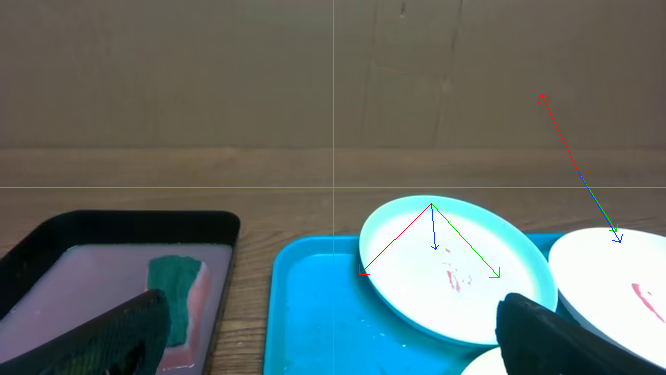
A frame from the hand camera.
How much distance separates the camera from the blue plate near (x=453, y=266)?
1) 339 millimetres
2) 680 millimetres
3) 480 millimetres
1
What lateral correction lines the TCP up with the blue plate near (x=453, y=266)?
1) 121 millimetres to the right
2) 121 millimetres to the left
1
